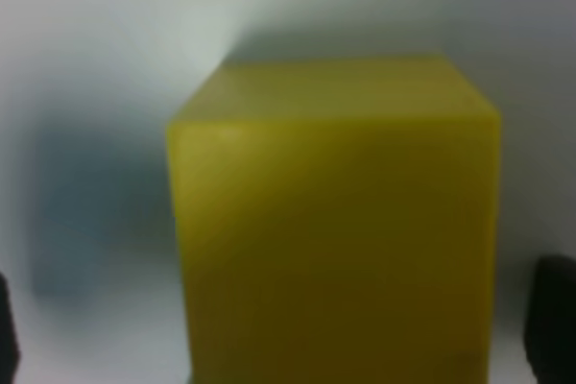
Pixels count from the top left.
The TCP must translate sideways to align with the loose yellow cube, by 0.01 m to the right.
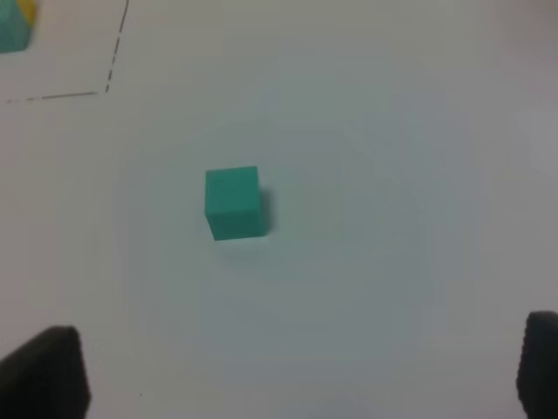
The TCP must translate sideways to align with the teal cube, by 0.03 m to the left.
